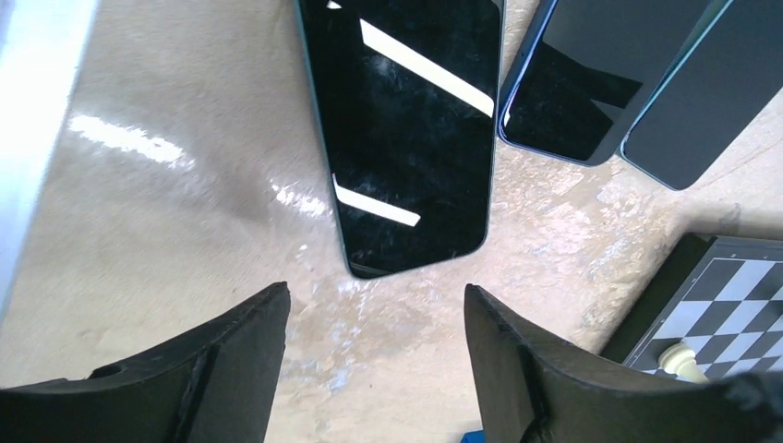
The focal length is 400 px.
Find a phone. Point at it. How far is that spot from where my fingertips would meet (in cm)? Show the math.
Where the fingertips would meet: pixel (376, 290), depth ≈ 14.8 cm
Phone: pixel (403, 54), depth ≈ 13.8 cm
Forward = object depth - fingertip depth = 13.8 - 14.8 = -1.0 cm
Right of the fingertips ≈ 1.0 cm
Down from the fingertips ≈ -8.4 cm
Straight-line distance = √(forward² + right² + down²) = √((-1.0)² + 1.0² + (-8.4)²) = 8.5 cm
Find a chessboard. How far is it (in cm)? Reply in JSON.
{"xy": [708, 306], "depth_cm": 27.8}
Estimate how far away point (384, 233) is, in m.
0.177
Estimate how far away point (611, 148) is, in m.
0.189
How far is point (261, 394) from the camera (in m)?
0.113
